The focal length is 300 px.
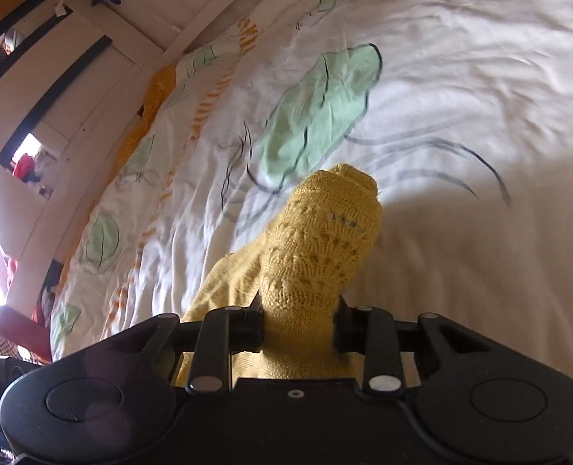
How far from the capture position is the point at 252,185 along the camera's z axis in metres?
0.394

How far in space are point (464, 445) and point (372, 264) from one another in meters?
0.160

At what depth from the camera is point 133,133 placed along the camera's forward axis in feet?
3.365

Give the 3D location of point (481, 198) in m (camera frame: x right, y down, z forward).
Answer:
(0.118, -0.020, 0.156)

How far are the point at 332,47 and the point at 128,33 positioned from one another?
3.852 ft

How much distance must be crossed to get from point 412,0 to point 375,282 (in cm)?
43.4

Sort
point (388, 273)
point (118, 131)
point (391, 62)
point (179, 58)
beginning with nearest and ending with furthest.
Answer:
1. point (388, 273)
2. point (391, 62)
3. point (118, 131)
4. point (179, 58)

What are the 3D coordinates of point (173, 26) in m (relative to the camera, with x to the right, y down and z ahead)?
(-0.509, -0.901, 1.041)

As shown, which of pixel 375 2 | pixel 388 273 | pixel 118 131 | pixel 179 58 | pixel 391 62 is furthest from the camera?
pixel 179 58

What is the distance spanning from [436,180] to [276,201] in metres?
0.182

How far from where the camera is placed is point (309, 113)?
38.1 cm

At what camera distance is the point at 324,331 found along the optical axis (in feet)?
0.339

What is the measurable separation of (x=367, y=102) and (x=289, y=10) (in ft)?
2.500

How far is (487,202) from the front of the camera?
5.99 inches

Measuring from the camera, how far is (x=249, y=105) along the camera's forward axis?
0.559 m

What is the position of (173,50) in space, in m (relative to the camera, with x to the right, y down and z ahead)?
(-0.516, -0.812, 1.120)

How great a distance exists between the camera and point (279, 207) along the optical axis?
321 mm

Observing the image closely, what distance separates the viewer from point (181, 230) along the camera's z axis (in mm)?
452

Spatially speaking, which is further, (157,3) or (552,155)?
(157,3)

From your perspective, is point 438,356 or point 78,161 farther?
point 78,161

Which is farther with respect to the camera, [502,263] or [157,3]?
[157,3]

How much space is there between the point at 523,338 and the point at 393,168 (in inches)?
6.24

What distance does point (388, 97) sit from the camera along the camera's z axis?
262 millimetres
